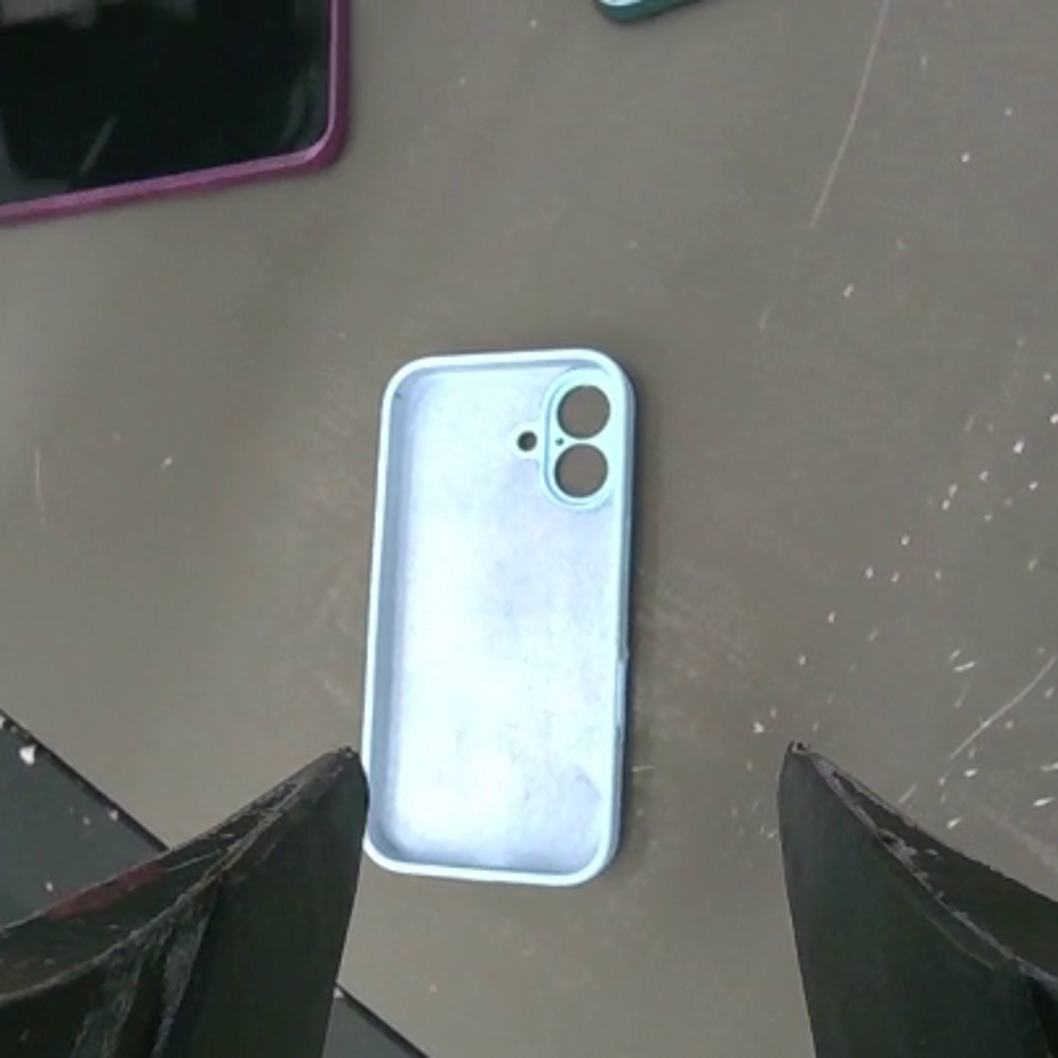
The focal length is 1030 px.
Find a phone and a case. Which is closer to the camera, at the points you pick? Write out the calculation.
Phone: at (155, 105), depth ~ 33.8 cm
Case: at (501, 613), depth ~ 30.1 cm
Compare the depths: 30.1 < 33.8
Closer to the camera: case
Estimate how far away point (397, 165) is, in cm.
32.2
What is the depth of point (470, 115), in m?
0.318
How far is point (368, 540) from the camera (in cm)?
31.5
